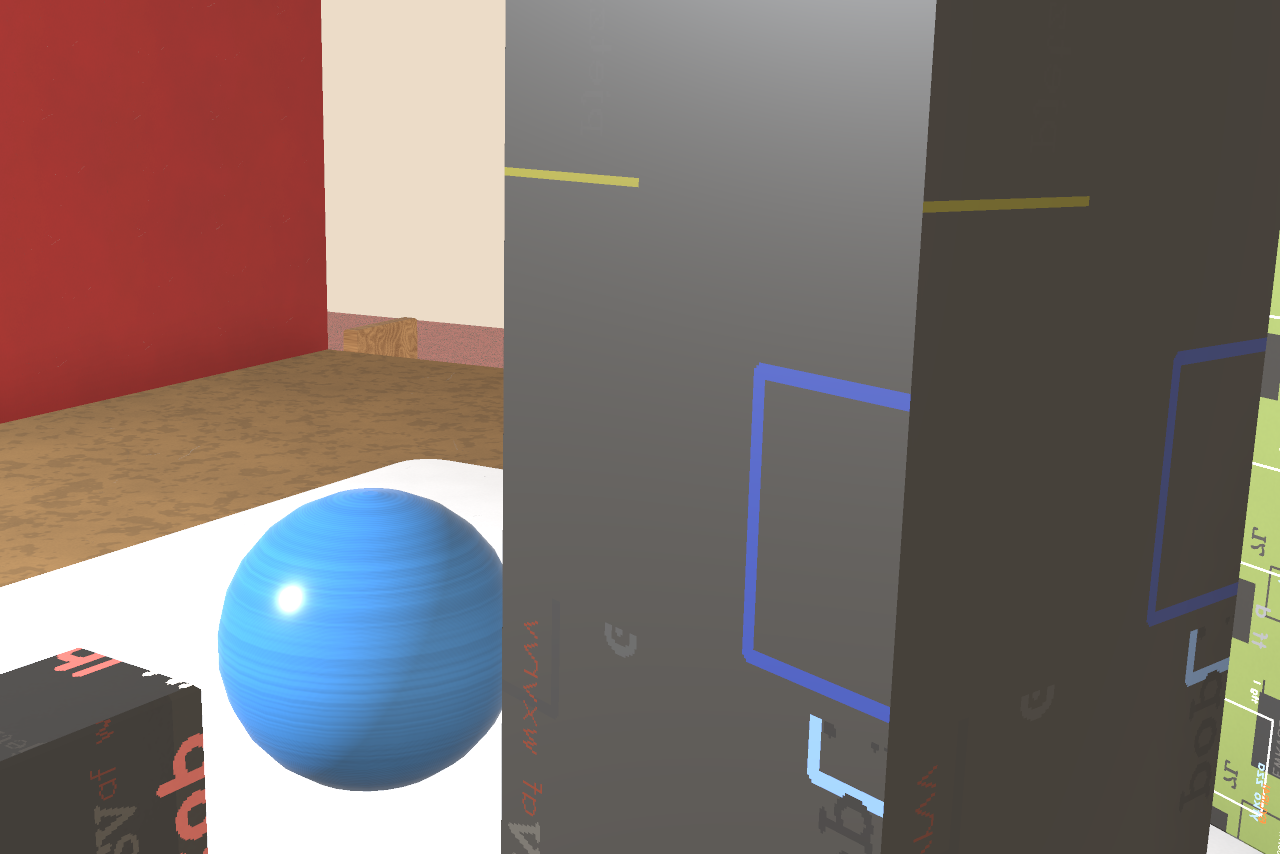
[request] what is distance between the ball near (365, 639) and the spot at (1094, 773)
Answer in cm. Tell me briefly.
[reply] 17.8 cm
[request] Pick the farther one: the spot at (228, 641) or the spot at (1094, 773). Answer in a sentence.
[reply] It's the spot at (228, 641).
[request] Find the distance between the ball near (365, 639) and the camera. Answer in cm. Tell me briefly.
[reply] Somewhere near 31.2 cm.
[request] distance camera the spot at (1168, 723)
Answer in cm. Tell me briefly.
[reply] Somewhere near 18.2 cm.
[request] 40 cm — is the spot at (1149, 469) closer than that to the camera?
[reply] Yes.
